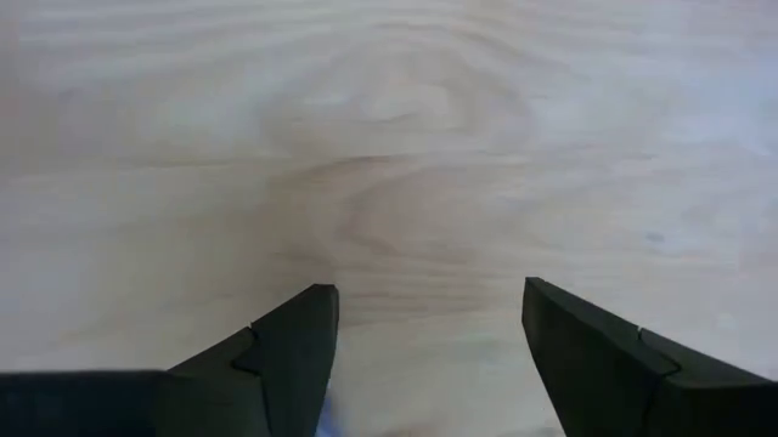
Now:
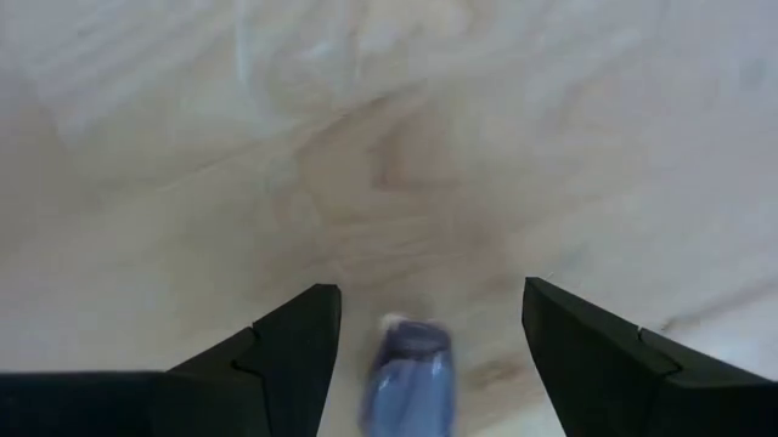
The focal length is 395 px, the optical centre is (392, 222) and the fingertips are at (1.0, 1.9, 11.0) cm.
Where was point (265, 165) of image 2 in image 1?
[241, 182]
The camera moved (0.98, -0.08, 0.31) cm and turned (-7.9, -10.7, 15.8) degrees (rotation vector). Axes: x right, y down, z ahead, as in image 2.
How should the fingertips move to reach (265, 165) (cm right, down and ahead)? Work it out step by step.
Match in image 1: (241, 182)
Lens distortion: small
With the camera's turn undone = (241, 182) rotated by (7.9, 10.7, -15.8) degrees = (306, 162)
Disparity in x = 306 − 265 = 41 px
Pixels from centre = 306 − 392 = -86 px
Depth = (focal length × move right − pixels from centre × move ahead) / disparity = (395 × 0.98 − (-86) × 0.31) / 41 = (387.1 − (-26.66)) / 41 = 413.76 / 41 = 10.1 cm
Right of the camera = (x − centre x) × depth / focal length = (265 − 392) × 10.1 / 395 = -3.2 cm
Down from the camera = (y − centre y) × depth / focal length = (165 − 222) × 10.1 / 395 = -1.5 cm
From the fingertips = (right, down, depth) − fingertips = (-3.2, -1.5, 10.1) − (1.0, 1.9, 11.0) = (-4.2, -3.4, -0.9) cm
Between the fingers? no
